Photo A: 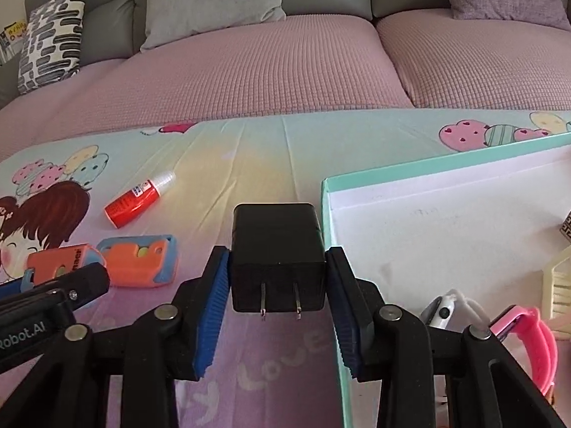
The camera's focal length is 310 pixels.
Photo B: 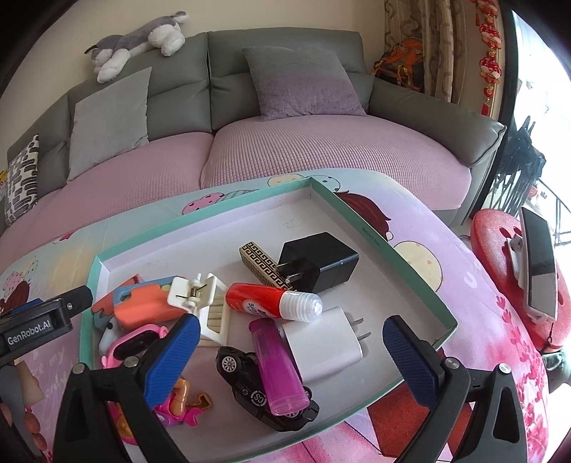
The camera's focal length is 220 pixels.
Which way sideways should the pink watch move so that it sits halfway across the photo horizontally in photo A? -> left
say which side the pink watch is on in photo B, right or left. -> left
